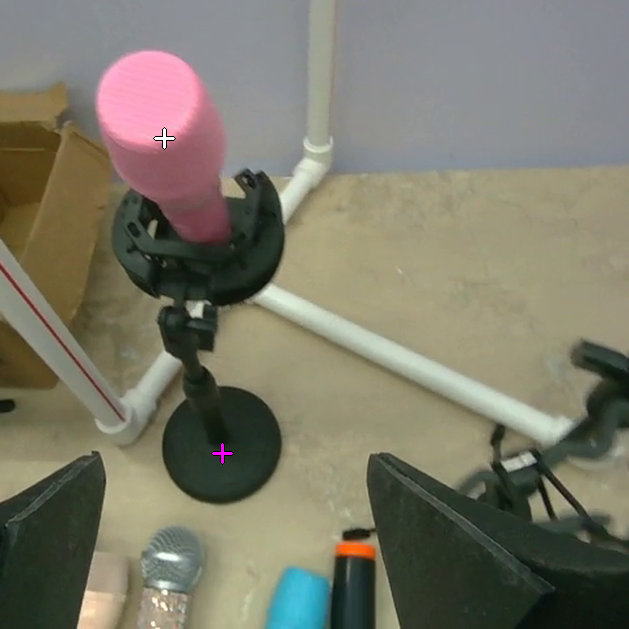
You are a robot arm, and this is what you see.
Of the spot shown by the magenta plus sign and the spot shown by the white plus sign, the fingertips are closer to the spot shown by the white plus sign.
